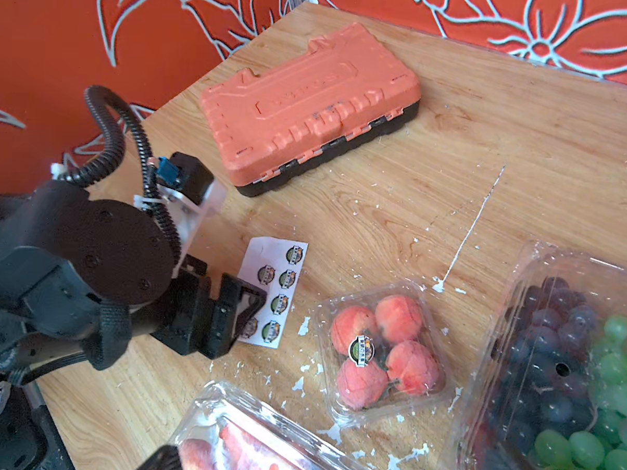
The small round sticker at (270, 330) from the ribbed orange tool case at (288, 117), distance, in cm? 25.0
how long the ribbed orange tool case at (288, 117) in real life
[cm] 26.0
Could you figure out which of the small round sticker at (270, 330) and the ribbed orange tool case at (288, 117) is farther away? ribbed orange tool case
